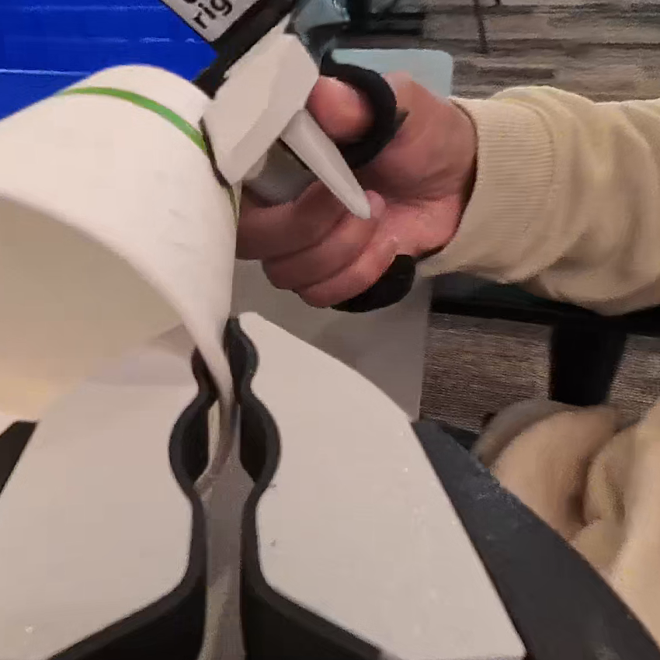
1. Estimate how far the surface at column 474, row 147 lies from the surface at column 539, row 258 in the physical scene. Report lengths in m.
about 0.076 meters
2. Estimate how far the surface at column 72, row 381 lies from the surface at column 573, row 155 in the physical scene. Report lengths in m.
about 0.271 meters
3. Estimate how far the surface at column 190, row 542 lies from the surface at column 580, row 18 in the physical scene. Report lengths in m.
about 3.209 meters
